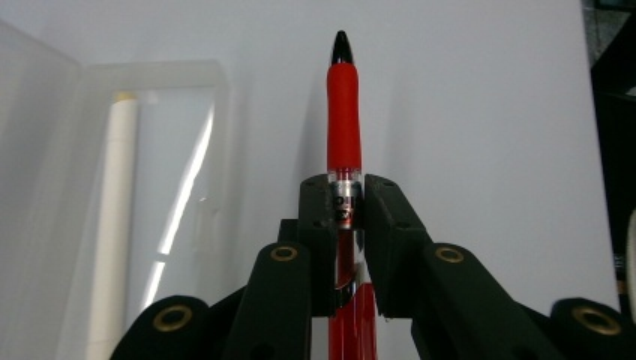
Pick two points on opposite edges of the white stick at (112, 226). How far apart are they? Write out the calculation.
Actual span ~ 1.3 cm
Edges: (97, 225), (127, 228)
Span in the image = sqrt((127 - 97)**2 + (228 - 225)**2) = 30 px
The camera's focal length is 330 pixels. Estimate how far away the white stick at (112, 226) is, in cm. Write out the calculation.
Depth = focal length * actual span / span in the image = 330 * 1.3 / 30 = 14.3 cm
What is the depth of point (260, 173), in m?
0.165
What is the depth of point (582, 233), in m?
0.147
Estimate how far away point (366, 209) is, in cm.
9.0
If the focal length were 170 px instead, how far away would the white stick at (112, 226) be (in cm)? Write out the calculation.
Depth = focal length * actual span / span in the image = 170 * 1.3 / 30 = 7.4 cm
